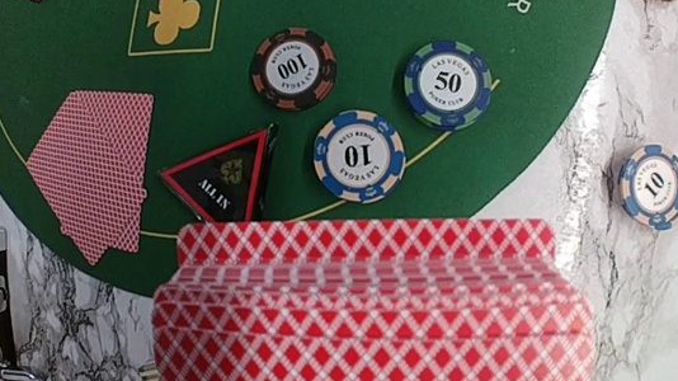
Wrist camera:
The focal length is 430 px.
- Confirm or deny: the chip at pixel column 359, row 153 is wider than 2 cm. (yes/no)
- Yes.
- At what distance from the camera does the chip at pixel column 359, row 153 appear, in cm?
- Estimated at 18.7 cm.
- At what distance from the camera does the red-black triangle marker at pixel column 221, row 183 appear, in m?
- 0.197 m or so.
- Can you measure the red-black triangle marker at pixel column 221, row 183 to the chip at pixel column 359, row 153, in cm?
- The distance is about 6.8 cm.
